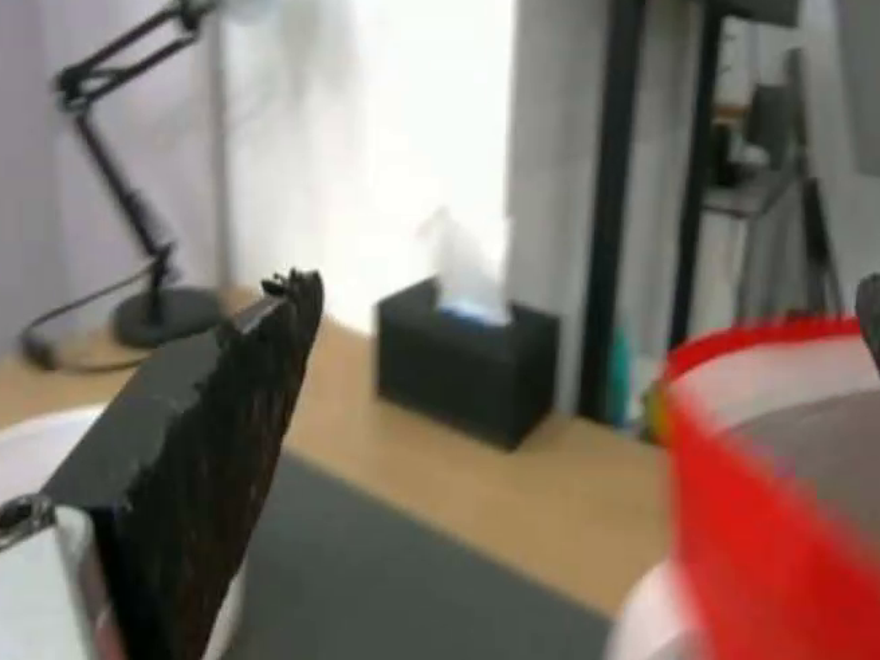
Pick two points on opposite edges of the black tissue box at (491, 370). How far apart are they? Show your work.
True size ≈ 21.8 cm
Opposite edges: (376, 337), (554, 389)
Apparent size = sqrt((554 - 376)^2 + (389 - 337)^2) = 185 px
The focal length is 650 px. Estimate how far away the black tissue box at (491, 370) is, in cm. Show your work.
Distance from the camera = focal length * true size / apparent size = 650 * 21.8 / 185 = 76.6 cm
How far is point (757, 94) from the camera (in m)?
2.394
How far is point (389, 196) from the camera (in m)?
0.905
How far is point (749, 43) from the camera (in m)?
2.514
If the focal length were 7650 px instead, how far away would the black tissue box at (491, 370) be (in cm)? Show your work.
Distance from the camera = focal length * true size / apparent size = 7650 * 21.8 / 185 = 901.5 cm
